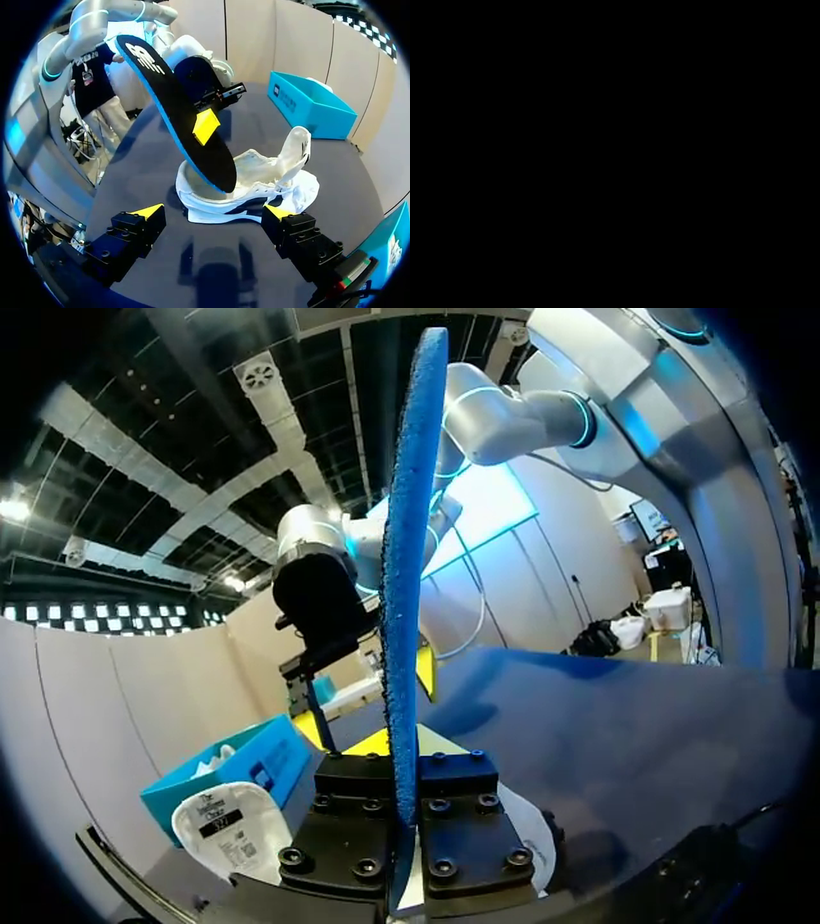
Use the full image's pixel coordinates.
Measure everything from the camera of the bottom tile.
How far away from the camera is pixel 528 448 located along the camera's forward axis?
0.34 meters

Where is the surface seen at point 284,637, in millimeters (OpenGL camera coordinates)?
(-1182, -145, -2432)

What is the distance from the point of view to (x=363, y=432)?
3.98m

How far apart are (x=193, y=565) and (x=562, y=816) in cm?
719.8

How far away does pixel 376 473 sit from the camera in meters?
5.26

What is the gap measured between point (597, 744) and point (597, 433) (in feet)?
1.80

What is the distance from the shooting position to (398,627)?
0.06 m

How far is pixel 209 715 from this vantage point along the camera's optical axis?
74.47 inches

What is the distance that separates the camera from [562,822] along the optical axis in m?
0.15

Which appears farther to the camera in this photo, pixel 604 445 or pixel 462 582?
pixel 462 582

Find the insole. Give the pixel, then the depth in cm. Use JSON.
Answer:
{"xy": [407, 565], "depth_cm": 5.2}

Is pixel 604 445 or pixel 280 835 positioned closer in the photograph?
pixel 280 835

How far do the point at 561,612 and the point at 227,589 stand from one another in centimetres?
735.7

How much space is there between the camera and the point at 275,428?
299.4 cm

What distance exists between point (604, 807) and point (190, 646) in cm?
293.1

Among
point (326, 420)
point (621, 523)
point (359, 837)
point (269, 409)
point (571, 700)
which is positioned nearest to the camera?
point (359, 837)

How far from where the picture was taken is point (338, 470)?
15.796 ft

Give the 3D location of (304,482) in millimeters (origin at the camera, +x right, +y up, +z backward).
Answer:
(-2034, 2762, -4557)
